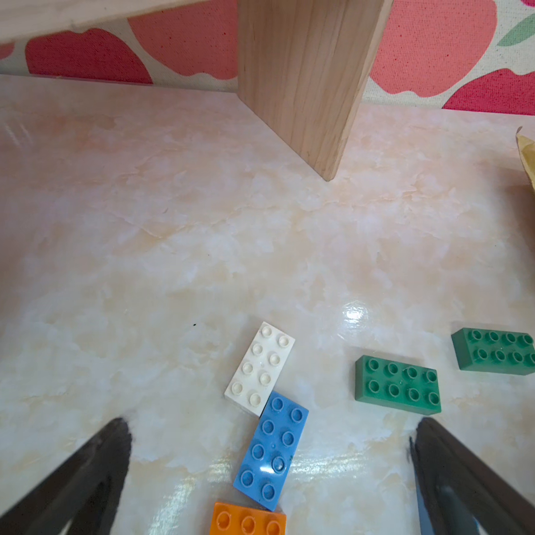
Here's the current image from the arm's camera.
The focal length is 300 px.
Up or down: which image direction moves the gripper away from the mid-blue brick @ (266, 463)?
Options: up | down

up

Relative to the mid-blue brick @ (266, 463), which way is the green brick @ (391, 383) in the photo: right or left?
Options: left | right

right

